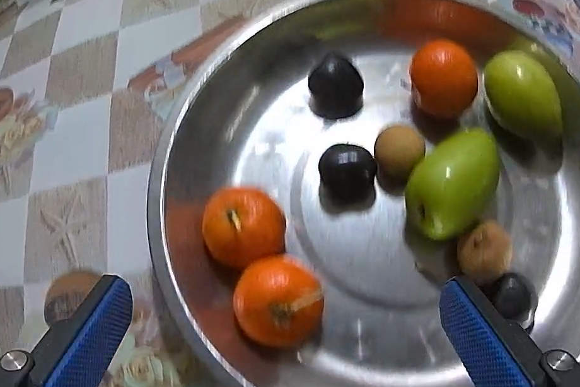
Moving the orange at pixel (276, 296) horizontally to reach the steel plate at pixel (381, 379): right or left?
Right.
Tell me whether the orange at pixel (276, 296) needs to go down or up in the image to reach the steel plate at pixel (381, 379).
Down.
Down or up: in the picture, where is the steel plate at pixel (381, 379) compared with the green fruit at pixel (451, 185)?
Down.
Horizontal position check: is the green fruit at pixel (451, 185) right or left of the orange at pixel (276, 296) in the image?
Right.
Fingers open to 2.3 centimeters. Is the orange at pixel (276, 296) too wide for them?
Yes.
